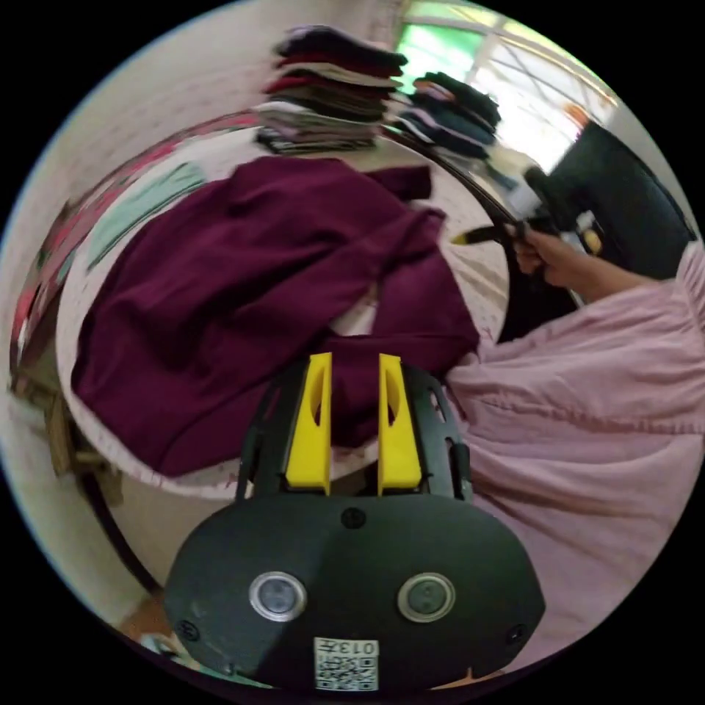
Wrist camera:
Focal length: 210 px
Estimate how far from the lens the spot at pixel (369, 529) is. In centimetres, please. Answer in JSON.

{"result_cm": 4.2}

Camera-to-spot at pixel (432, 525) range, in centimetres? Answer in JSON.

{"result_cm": 4.2}

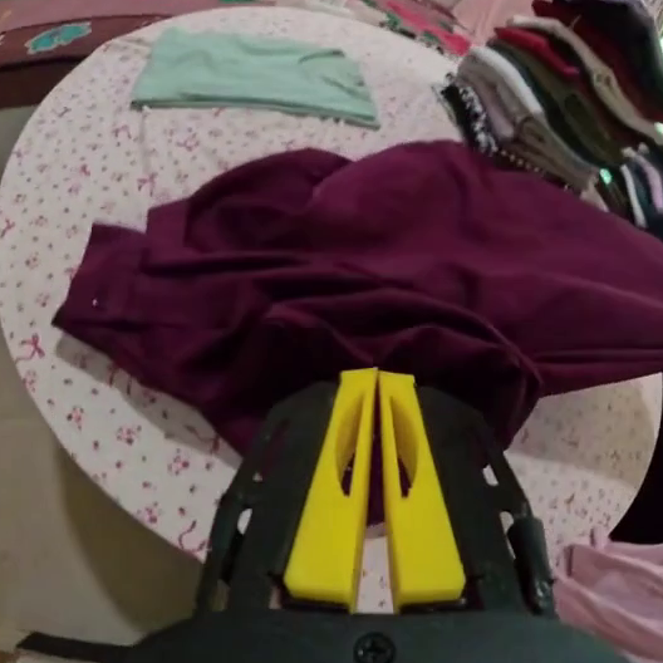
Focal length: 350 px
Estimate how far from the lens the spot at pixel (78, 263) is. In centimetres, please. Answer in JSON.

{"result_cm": 27.5}

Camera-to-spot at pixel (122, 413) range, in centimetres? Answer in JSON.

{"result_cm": 23.9}

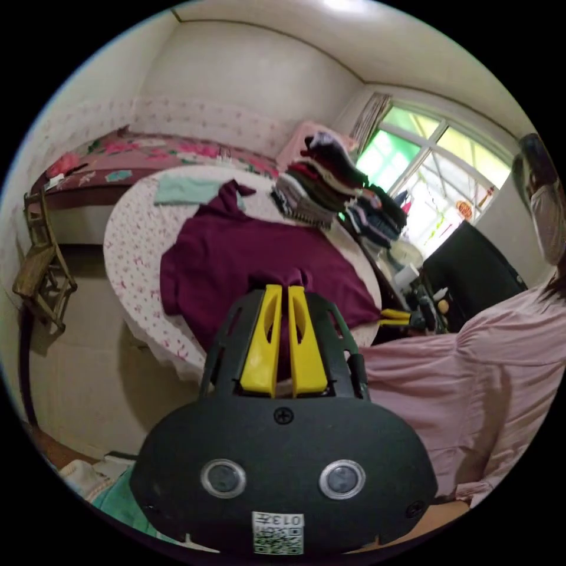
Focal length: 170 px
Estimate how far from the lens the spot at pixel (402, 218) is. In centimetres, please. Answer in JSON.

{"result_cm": 88.0}

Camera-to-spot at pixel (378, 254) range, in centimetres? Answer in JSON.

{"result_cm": 100.3}

